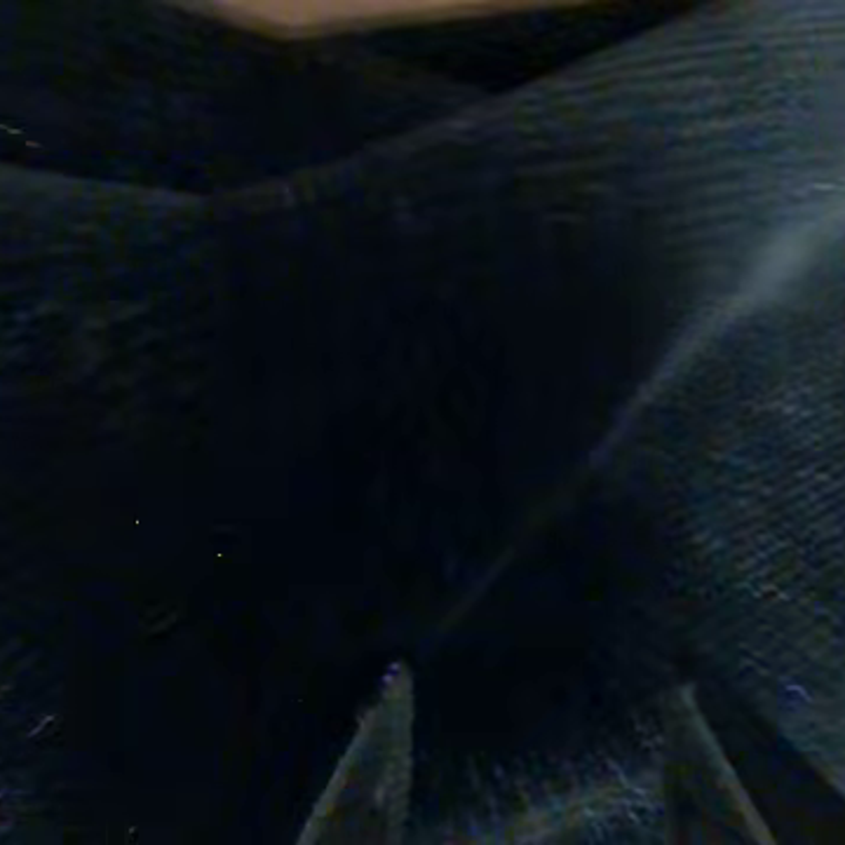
**Question:** To point the jaws dead-on at the ribbed black cloth at 773,353, how much should they move horizontally and vertically in the tool frame? Use a full sentence.
**Answer:** The planar move that aligns the end effector with the ribbed black cloth at 773,353 is 61 mm right and 8 mm up.

**Question:** Along the gripper's forward direction, how far do the fingertips have left to the ribbed black cloth at 773,353? Use a full sentence.
**Answer:** The fingertips would draw even with the ribbed black cloth at 773,353 after a forward move of 99 mm.

